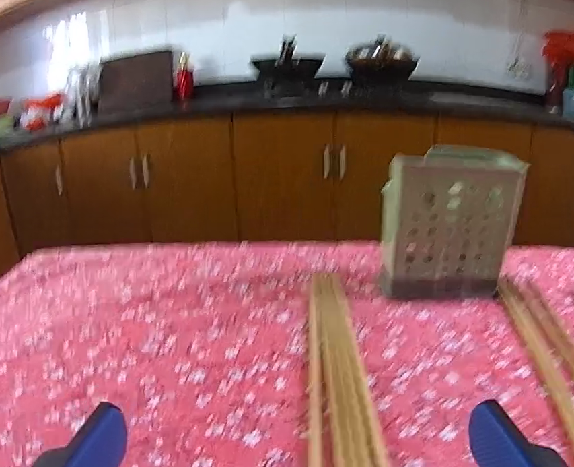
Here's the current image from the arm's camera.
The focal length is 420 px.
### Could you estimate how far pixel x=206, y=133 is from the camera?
about 1.496 meters

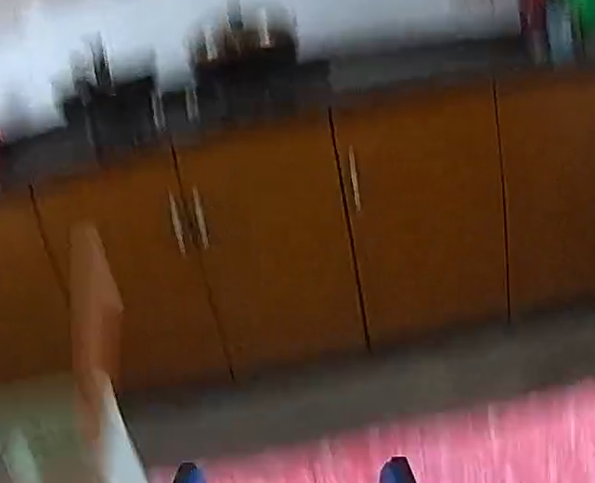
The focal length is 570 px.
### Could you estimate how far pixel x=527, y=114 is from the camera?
about 1.348 meters

